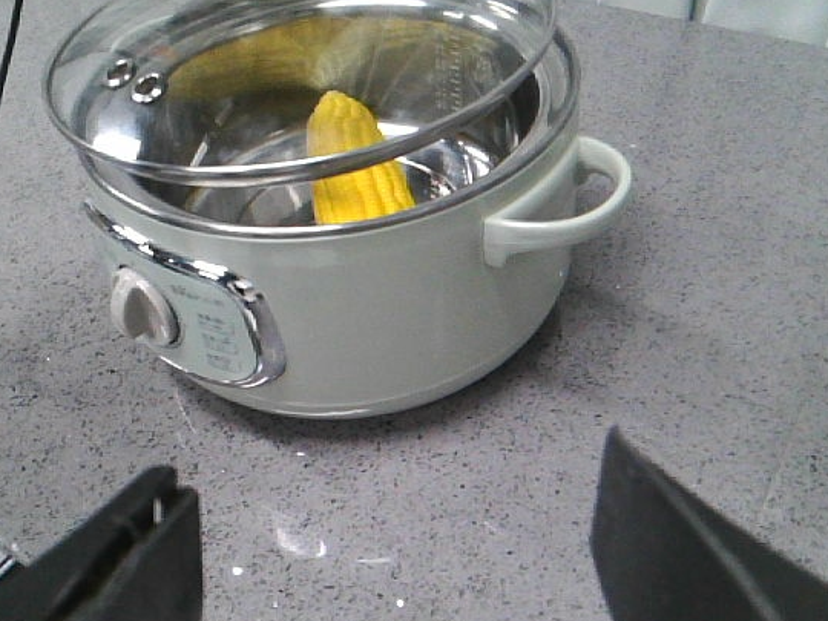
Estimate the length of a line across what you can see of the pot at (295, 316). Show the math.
True size ≈ 21.4 cm
Edge pixels: (102, 248), (577, 108)
Size in the image = √((577 − 102)² + (248 − 108)²) = 495 px
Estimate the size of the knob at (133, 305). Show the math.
True size ≈ 3.5 cm
Edge pixels: (112, 284), (170, 342)
Size in the image = √((170 − 112)² + (342 − 284)²) = 82 px
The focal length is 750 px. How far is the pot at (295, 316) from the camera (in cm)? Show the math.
Distance = focal length × true size / size in the image = 750 × 21.4 / 495 = 32.4 cm
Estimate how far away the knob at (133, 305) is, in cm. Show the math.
Distance = focal length × true size / size in the image = 750 × 3.5 / 82 = 32.0 cm
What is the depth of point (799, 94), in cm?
56.1
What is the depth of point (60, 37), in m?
0.742
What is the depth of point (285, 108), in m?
0.470
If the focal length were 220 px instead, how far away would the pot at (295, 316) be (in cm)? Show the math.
Distance = focal length × true size / size in the image = 220 × 21.4 / 495 = 9.5 cm
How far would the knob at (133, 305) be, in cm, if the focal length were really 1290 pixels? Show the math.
Distance = focal length × true size / size in the image = 1290 × 3.5 / 82 = 55.1 cm
